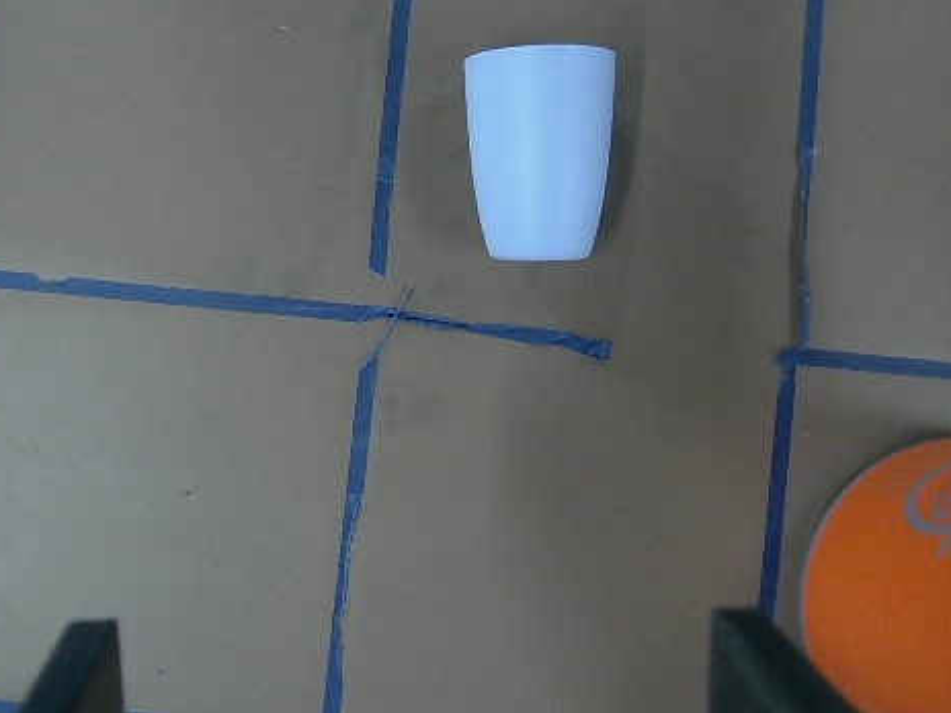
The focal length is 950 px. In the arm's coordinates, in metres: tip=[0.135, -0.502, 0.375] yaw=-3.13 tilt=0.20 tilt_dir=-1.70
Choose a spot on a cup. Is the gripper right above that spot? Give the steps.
Cup: at (535, 99)
Where the gripper would land: (349, 456)
Offset right in the image ≈ 0.094 m
Offset up in the image ≈ 0.180 m
Image right, in the arm's axes = (cos(yaw), sin(yaw)) = (cos(-3.13), sin(-3.13)) = (-1.000, -0.012)
Image up, in the arm's axes = (-sin(yaw), cos(yaw)) = (0.012, -1.000)
Move = offset right * image right + offset up * image up = 0.094 * (-1.000, -0.012) + 0.180 * (0.012, -1.000) = (-0.092, -0.181) m
New position = tip + move = (0.135, -0.502) + (-0.092, -0.181) = (0.043, -0.683) m
Distance to move = sqrt((-0.092)^2 + (-0.181)^2) = 0.203 m
Lined up (within 0.02 m)? 0.203 >= 0.02, so no
